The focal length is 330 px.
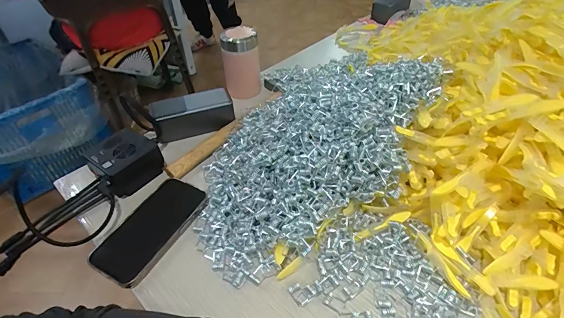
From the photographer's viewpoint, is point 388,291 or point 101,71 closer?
point 388,291

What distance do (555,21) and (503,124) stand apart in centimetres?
15.2

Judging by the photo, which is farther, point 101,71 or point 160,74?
point 160,74

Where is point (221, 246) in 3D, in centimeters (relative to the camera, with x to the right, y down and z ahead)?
(-7.2, 10.3, 38.9)

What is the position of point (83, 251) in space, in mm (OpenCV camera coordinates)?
(-792, 368, 1308)

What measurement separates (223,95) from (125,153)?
0.182 meters

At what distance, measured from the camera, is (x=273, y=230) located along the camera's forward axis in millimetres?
377

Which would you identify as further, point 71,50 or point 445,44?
point 71,50

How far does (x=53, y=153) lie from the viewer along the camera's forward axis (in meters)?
1.302

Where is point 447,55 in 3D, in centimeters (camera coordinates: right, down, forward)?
(26.0, -16.3, 51.7)

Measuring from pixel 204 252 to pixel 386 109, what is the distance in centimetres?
29.5

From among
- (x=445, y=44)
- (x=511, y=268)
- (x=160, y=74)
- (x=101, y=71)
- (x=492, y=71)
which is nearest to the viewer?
(x=511, y=268)

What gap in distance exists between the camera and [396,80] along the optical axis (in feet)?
1.508

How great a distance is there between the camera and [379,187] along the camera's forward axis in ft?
1.323

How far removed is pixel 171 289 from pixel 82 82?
4.240 feet

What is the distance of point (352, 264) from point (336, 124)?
0.554ft

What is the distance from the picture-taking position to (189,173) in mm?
482

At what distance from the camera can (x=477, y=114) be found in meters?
0.382

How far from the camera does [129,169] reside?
42.8 centimetres

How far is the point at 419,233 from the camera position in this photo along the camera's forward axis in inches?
14.96

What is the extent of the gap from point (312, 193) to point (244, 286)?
0.423 feet

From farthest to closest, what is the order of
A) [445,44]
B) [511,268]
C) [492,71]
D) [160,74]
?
1. [160,74]
2. [445,44]
3. [492,71]
4. [511,268]

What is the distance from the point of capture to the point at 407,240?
1.268ft
